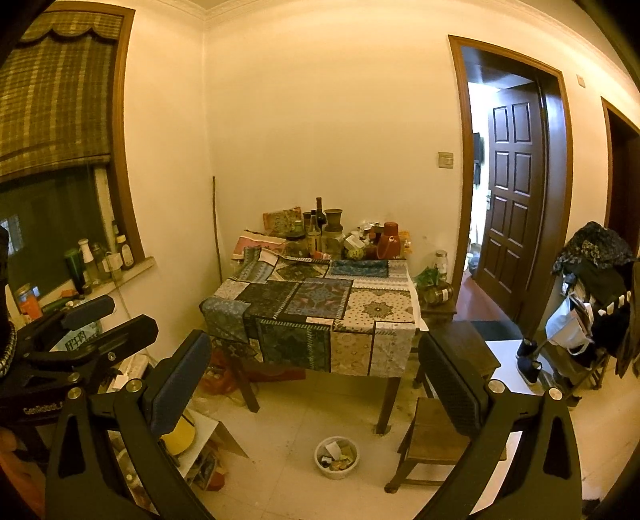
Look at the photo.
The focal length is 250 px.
**Question:** Which is nearer to the camera, would you say: point 487,402 or point 295,428?
**Answer:** point 487,402

**Question:** How far away from the viewer does point 113,199 sit in centimetres? Just the number.
**Answer:** 81.9

**Question:** Hey, which is nearer the camera, point 220,243 or point 380,247?
**Answer:** point 380,247

**Question:** what depth is point 443,235 at
I need it in centimetres. Just the number.
**Answer:** 122.4

**Question:** Give me the range from the camera to point 174,177. I need it in centimetres. Just the number.
**Answer:** 113.6

**Question:** Distance from point 220,243 to point 443,235 in centimetres? Just the number.
**Answer:** 141.0

